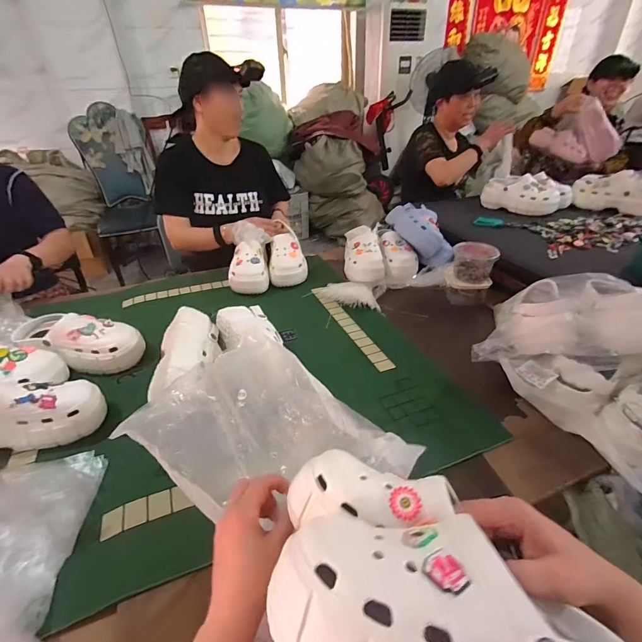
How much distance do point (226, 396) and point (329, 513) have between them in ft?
0.869

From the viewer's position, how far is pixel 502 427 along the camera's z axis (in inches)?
25.14

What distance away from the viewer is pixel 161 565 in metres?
0.449

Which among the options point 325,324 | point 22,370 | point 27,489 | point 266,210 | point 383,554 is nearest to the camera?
point 383,554

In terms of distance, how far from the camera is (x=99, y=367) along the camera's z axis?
2.460ft

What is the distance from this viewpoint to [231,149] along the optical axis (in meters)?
1.301

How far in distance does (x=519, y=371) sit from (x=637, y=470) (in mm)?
210

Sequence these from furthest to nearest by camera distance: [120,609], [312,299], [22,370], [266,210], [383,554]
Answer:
[266,210], [312,299], [22,370], [120,609], [383,554]

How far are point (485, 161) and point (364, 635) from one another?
1791mm

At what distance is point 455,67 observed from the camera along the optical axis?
1542mm

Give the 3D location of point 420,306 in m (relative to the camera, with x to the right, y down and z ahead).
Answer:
(0.299, -0.044, 1.072)

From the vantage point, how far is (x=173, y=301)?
1.030 metres

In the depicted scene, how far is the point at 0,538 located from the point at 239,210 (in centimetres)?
112.7

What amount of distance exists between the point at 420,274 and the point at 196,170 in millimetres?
905

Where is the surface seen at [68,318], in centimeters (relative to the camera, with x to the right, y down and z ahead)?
(-53.2, -0.6, 75.4)

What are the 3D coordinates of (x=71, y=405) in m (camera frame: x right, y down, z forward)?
(-0.418, 0.141, 0.600)

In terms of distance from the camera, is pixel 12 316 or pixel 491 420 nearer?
pixel 491 420

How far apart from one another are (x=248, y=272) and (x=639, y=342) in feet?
2.893

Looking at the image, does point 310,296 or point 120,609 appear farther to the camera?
point 310,296

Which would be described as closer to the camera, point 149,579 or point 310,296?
point 149,579

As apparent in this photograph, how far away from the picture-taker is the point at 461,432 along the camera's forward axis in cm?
63.3

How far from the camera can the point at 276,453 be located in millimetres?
477

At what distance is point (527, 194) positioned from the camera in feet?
4.532
